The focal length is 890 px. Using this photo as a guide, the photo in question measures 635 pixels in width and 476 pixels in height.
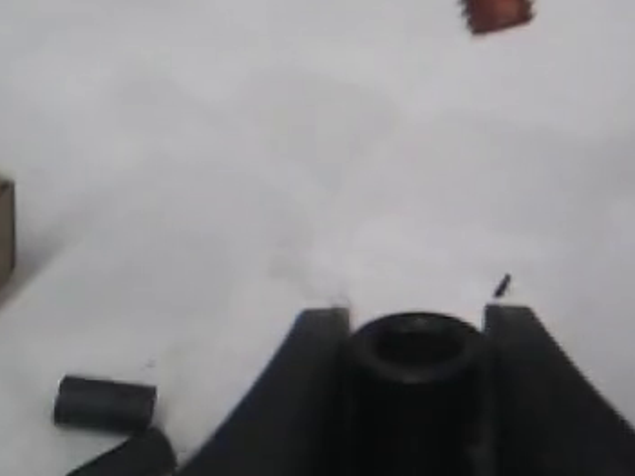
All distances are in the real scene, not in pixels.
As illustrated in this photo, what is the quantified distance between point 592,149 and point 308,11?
0.208 m

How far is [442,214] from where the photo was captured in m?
0.466

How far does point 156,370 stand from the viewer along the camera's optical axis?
37.8 centimetres

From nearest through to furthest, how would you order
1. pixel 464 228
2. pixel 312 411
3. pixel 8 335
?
pixel 312 411, pixel 8 335, pixel 464 228

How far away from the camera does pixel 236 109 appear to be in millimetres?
505

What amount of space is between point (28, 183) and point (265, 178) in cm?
11.2

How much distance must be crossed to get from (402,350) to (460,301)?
32.6 centimetres

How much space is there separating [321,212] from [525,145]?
0.471 feet

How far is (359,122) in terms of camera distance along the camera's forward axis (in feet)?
1.683

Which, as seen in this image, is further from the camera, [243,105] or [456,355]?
[243,105]

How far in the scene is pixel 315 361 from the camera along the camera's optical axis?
0.335 feet

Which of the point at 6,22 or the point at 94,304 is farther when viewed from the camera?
the point at 6,22

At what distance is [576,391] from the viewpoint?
9.2 cm

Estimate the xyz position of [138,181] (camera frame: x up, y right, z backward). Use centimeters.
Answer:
(2.8, -8.8, -45.3)

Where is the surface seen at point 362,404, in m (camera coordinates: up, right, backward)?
(-0.018, 0.005, -0.101)

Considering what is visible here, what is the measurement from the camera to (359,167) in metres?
0.483

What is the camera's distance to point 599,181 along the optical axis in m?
0.505
